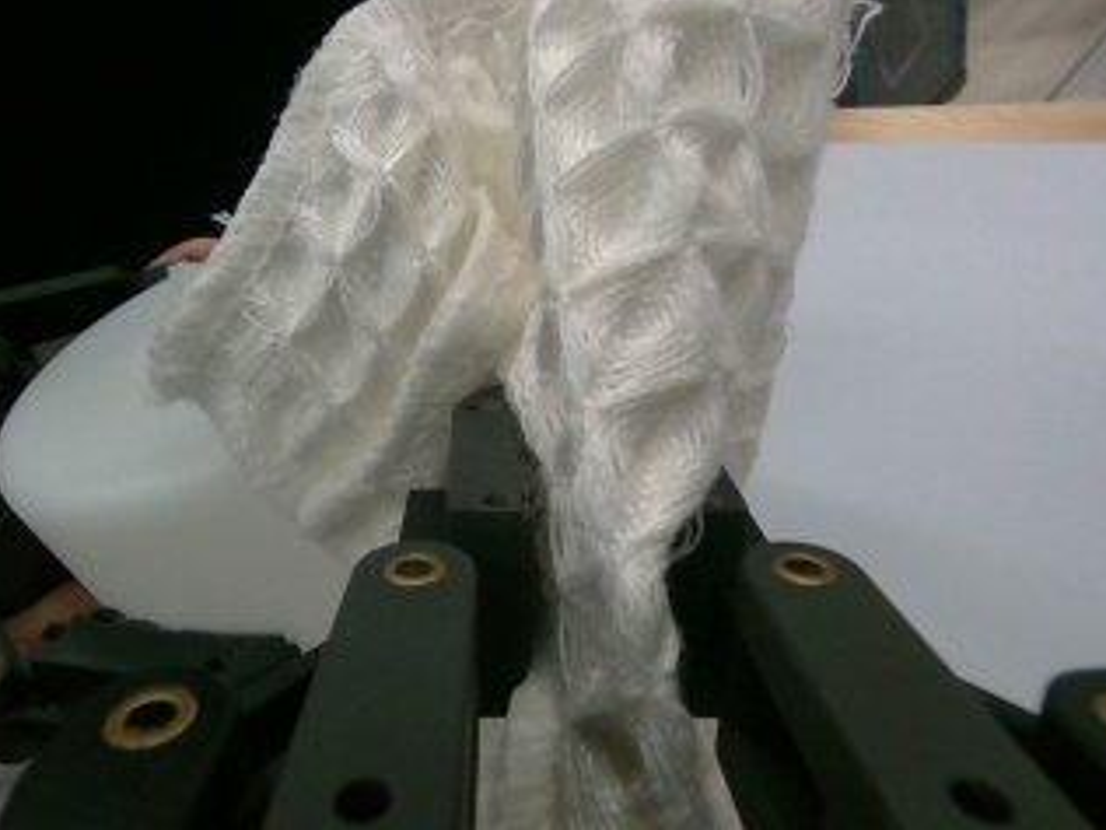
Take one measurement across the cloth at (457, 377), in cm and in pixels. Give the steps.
True span ~ 7.8 cm
Edge pixels: (166, 333), (761, 424)
Apparent span = sqrt((761 - 166)**2 + (424 - 333)**2) = 602 px
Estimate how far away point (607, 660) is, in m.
0.077
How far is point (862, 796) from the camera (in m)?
0.050
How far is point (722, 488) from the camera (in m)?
0.082
